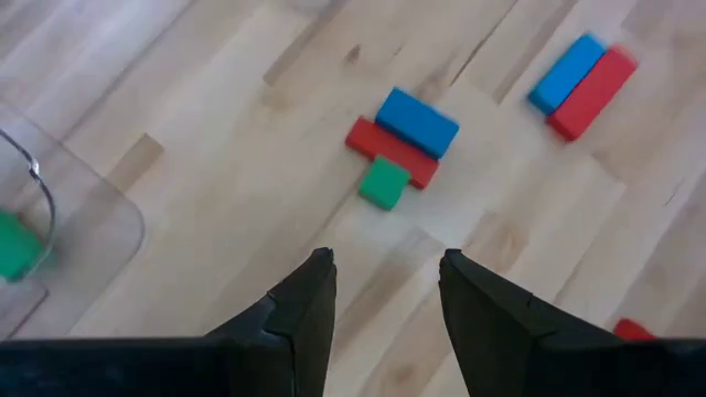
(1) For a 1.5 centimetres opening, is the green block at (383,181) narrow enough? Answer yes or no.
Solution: No
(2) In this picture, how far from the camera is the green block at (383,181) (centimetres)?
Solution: 26.6
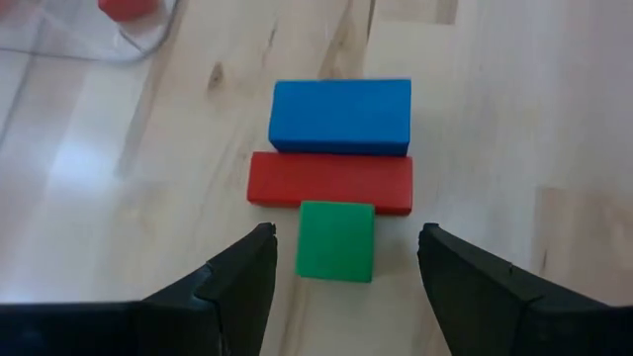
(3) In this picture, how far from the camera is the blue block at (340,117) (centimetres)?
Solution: 13.5
